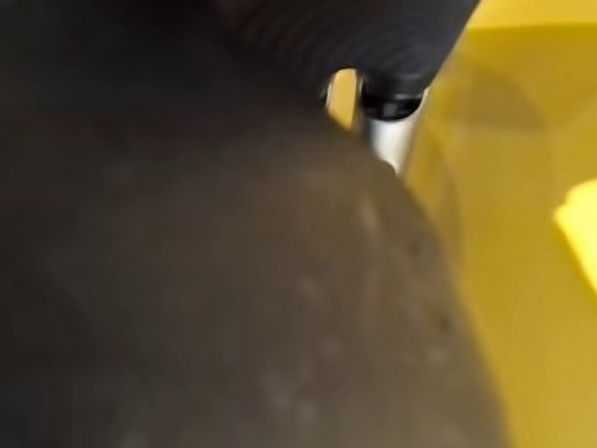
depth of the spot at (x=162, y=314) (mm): 47
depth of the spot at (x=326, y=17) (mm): 72
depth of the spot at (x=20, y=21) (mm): 53
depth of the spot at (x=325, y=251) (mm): 62
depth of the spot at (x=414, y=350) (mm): 67
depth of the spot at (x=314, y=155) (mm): 69
